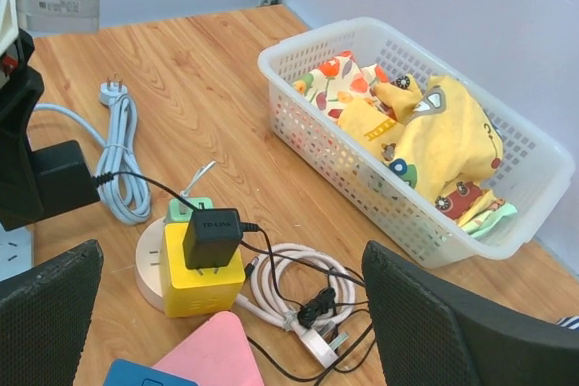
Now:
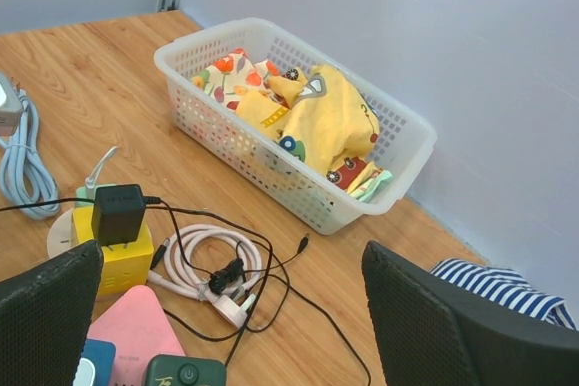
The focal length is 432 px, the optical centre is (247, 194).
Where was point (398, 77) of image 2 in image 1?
[532, 93]
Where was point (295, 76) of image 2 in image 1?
[406, 84]
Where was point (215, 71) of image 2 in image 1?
[319, 75]
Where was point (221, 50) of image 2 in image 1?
[327, 53]
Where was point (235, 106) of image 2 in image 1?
[337, 115]
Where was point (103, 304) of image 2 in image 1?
[187, 327]
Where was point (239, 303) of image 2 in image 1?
[328, 340]
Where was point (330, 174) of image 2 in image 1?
[439, 200]
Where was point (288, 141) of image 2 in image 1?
[399, 164]
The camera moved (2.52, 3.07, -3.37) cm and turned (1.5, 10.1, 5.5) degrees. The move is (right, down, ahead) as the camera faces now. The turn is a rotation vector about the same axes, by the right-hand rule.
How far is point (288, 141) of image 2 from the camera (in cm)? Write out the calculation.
Match in image 1: (399, 164)
Lens distortion: small
Corrected for the turn = (399, 164) rotated by (-1.5, -10.1, -5.5) degrees = (315, 166)
Shift in x = 315 − 288 = 27 px
Pixels from centre = 315 − 247 = 68 px
Depth = (focal length × move right − pixels from centre × move ahead) ÷ shift = (432 × 2.52 − 68 × (-3.37)) ÷ 27 = (1088.64 − (-229.16)) ÷ 27 = 1317.8 ÷ 27 = 48.8 cm
